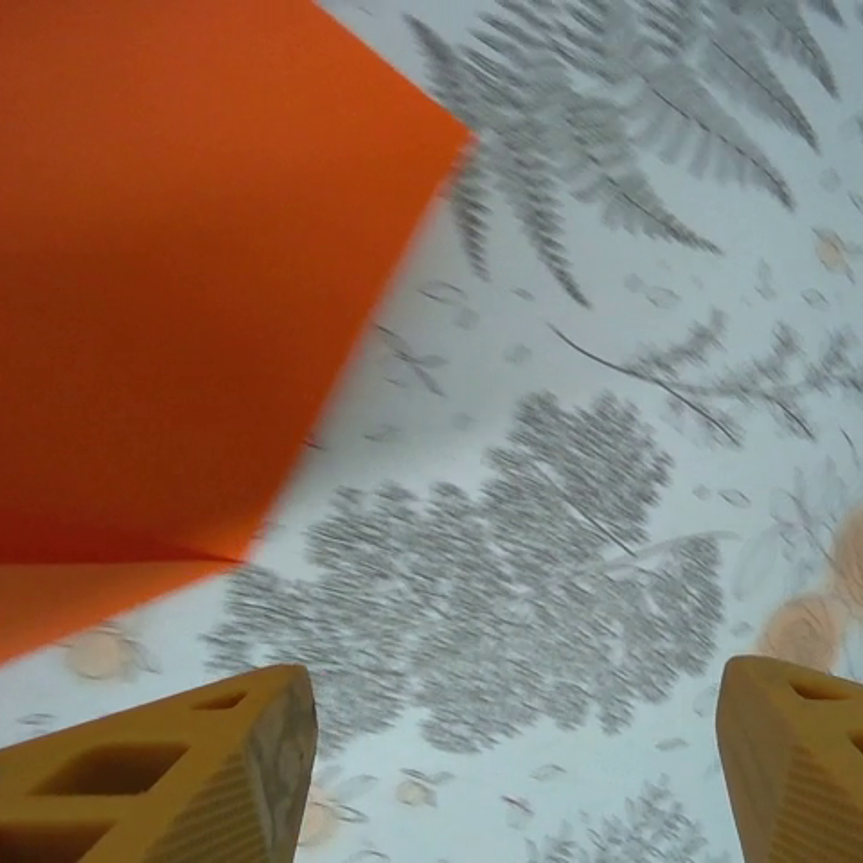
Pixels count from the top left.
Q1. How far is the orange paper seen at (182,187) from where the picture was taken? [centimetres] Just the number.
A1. 14.7

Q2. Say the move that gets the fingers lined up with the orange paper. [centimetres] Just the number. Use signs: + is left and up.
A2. +7.0, +5.5

